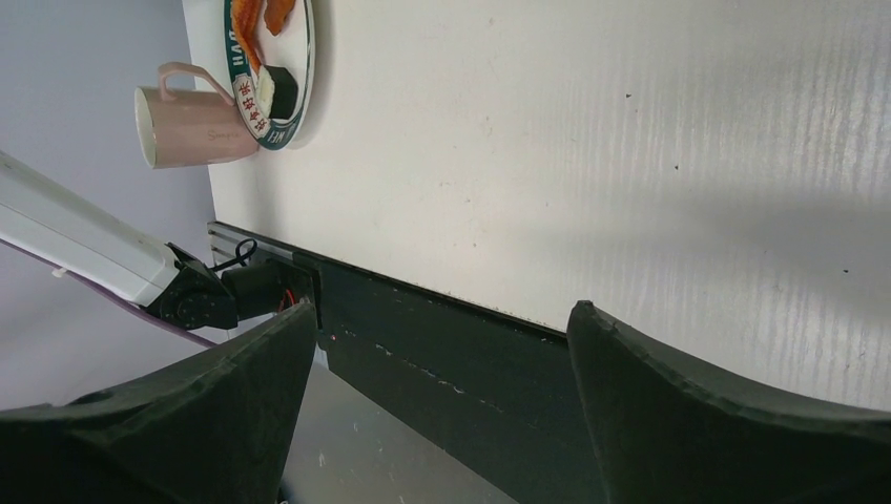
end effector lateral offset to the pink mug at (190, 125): left 26.2 cm
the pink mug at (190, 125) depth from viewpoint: 46.3 cm
